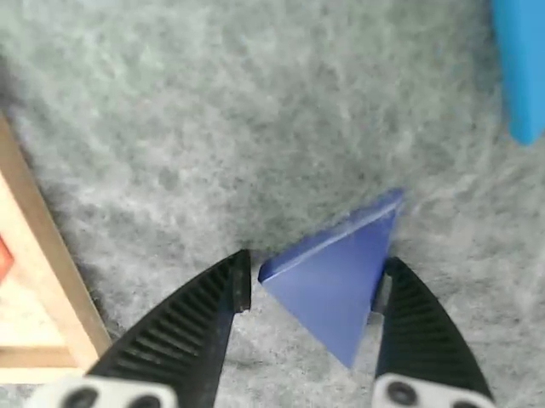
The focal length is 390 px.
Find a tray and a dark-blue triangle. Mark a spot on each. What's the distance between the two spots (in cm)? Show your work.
Tray: pixel (48, 255), depth ≈ 11.0 cm
Dark-blue triangle: pixel (337, 271), depth ≈ 11.2 cm
Gap in the image plane ≈ 8.3 cm
Depth gap = 11.2 − 11.0 = 0.2 cm
Total distance = √(gap in the image plane² + depth gap²) = √(8.3² + 0.2²) = 8.3 cm
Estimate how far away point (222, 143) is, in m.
0.095
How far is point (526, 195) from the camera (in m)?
0.100
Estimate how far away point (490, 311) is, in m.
0.126
